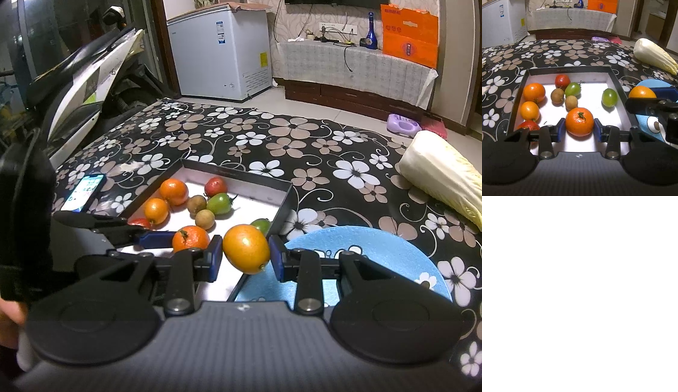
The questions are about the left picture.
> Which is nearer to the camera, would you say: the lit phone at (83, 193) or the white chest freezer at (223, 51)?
The lit phone.
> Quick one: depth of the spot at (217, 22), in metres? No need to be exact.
1.4 metres.
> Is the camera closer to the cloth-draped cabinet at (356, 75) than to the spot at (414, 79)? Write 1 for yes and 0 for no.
0
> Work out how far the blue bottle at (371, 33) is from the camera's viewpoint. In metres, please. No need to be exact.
1.2 metres.
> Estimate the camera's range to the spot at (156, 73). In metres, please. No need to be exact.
2.1 metres.
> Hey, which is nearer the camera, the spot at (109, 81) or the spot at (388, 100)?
The spot at (109, 81).
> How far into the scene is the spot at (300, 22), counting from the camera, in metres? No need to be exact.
1.6 metres.
